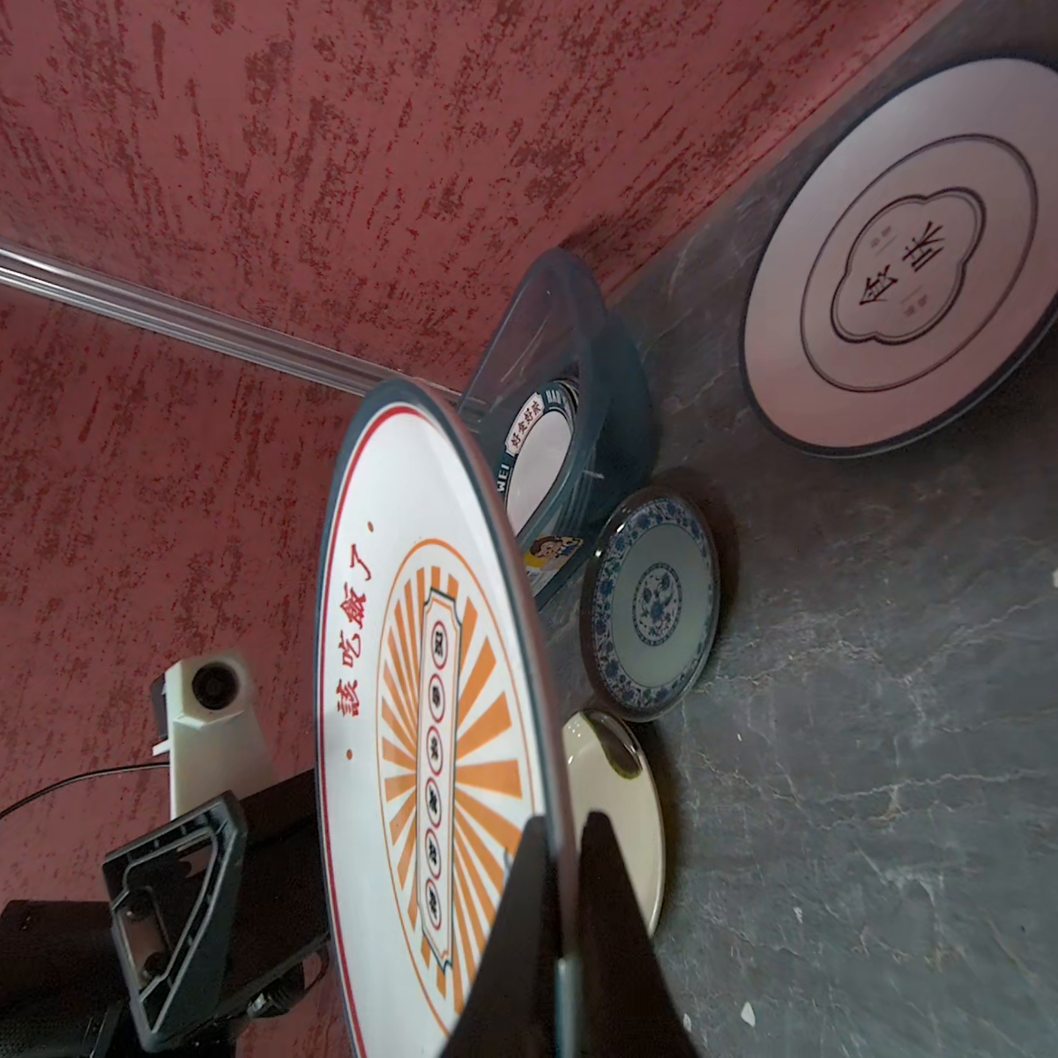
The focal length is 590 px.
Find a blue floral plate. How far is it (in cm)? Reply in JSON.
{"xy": [652, 578], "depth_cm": 42.5}
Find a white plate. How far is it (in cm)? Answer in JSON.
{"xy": [935, 236], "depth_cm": 28.6}
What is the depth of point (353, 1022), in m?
0.19
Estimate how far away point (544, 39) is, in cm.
37.5
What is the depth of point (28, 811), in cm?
58.8
